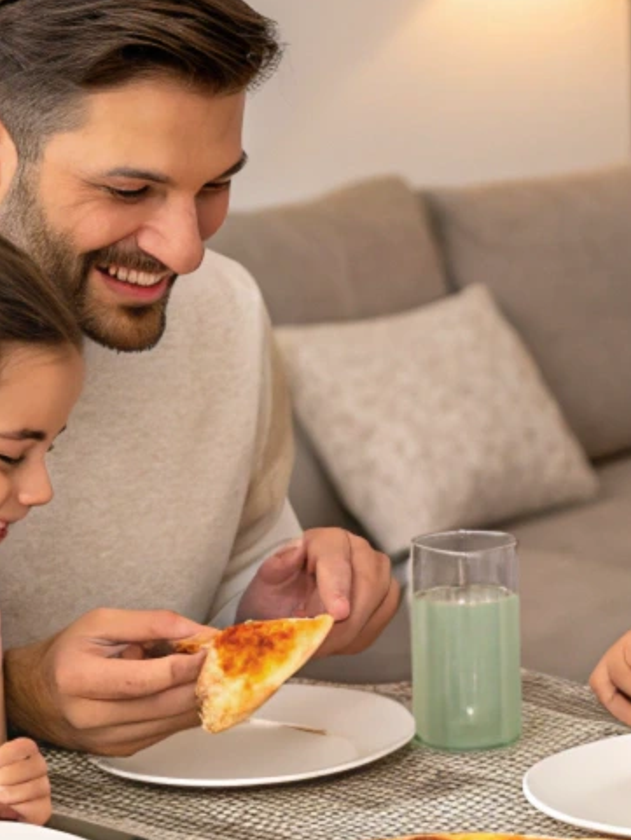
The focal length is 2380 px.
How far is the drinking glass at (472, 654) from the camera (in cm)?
192.3
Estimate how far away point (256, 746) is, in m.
1.90
